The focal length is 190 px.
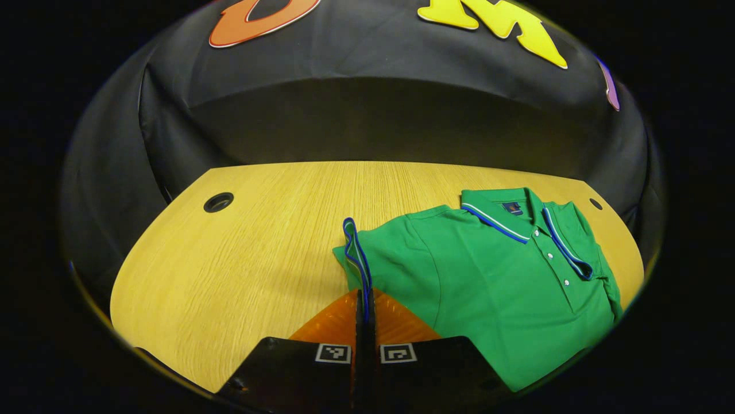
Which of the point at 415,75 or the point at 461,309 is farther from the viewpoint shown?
the point at 415,75

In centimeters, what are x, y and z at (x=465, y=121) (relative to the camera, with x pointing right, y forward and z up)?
(14.7, 21.3, 14.8)

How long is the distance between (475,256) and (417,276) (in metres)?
0.065

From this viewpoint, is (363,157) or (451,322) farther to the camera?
(363,157)

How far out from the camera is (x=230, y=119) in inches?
7.32

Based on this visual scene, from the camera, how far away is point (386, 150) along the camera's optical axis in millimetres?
256

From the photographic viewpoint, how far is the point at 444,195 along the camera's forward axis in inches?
9.22

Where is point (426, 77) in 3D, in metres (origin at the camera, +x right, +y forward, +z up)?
(0.078, 0.171, 0.195)

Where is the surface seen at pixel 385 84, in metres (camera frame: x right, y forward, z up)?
(0.023, 0.180, 0.179)

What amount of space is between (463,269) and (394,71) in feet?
0.876

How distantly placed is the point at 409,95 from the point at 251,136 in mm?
235

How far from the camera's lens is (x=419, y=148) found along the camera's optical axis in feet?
0.833

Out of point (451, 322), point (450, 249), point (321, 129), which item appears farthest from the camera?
point (321, 129)

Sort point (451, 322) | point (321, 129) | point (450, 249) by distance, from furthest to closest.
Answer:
point (321, 129)
point (450, 249)
point (451, 322)

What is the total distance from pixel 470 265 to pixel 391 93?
0.242 metres

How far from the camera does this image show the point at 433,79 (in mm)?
171

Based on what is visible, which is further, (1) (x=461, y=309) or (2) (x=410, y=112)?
(2) (x=410, y=112)

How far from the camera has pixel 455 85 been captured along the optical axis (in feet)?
0.569

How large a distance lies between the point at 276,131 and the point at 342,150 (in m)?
0.105

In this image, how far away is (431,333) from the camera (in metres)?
0.070

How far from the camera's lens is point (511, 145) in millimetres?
238

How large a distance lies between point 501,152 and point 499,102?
0.364 feet

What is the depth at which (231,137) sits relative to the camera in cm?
20.8
